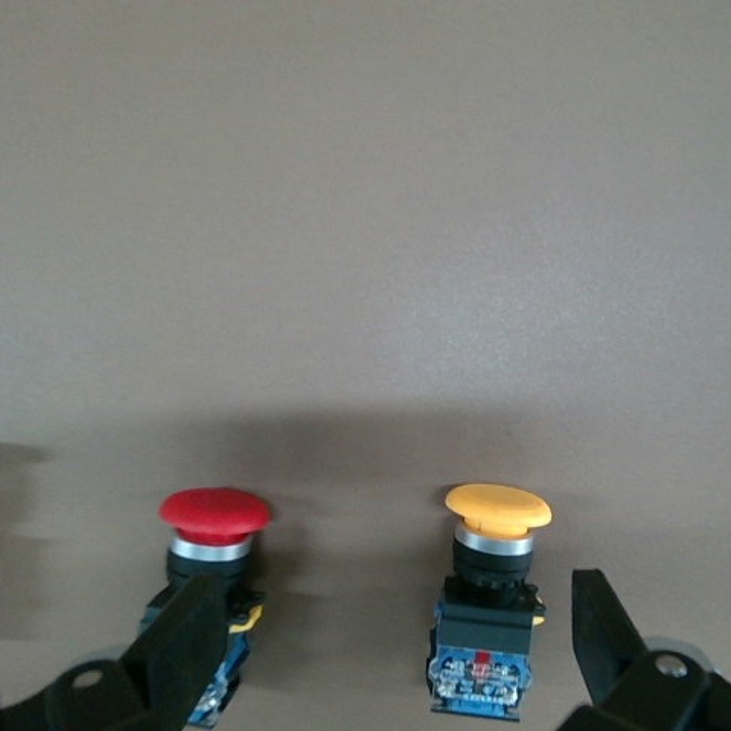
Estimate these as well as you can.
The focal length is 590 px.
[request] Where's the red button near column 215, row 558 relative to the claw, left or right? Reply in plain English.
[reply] Pretty sure it's left.
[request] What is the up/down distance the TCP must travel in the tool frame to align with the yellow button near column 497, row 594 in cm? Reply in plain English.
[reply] Roughly 3.0 cm down.
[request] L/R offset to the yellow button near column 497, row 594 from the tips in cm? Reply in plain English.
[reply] 3.3 cm to the right, more or less.
